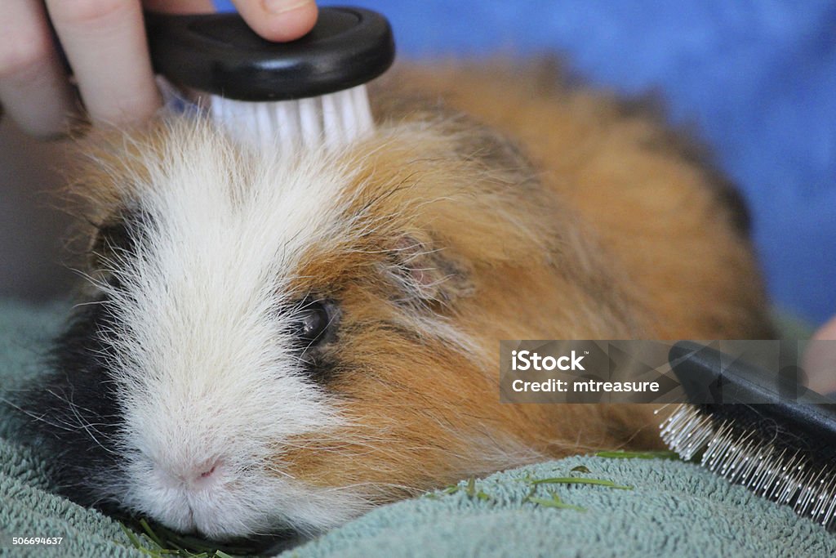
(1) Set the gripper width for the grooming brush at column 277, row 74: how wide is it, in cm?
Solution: 3.5 cm.
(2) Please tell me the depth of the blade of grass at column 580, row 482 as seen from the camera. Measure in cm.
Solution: 23.8 cm.
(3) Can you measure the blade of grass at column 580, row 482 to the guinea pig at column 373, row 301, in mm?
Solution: 62 mm.
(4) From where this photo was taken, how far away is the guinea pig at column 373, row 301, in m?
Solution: 0.260 m.
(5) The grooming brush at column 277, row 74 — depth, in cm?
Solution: 25.4 cm.
